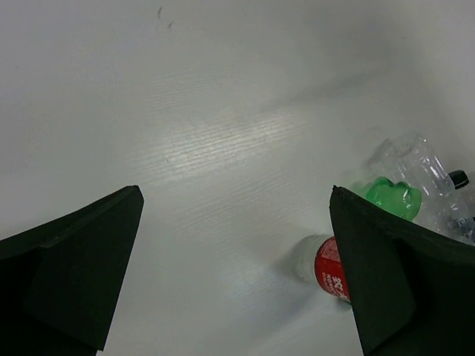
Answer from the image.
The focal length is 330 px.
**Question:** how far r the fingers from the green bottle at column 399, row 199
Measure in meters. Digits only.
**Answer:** 0.306

